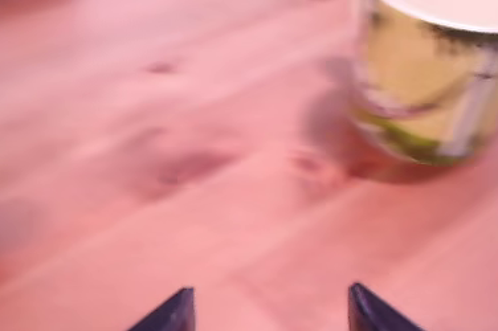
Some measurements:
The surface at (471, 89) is 5.1 centimetres above the work surface.
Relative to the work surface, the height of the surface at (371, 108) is 2.1 centimetres.
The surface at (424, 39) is 7.1 centimetres above the work surface.
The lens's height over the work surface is 20.3 centimetres.
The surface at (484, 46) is 7.3 centimetres above the work surface.
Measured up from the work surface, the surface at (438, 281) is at 0.0 centimetres.
